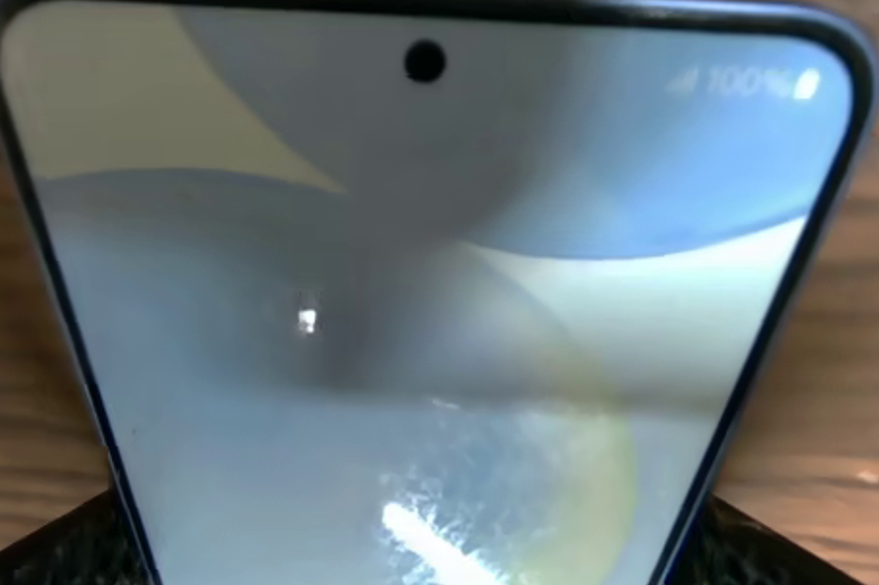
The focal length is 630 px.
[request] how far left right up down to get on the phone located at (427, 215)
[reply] right by 0.2 cm; up by 5.3 cm
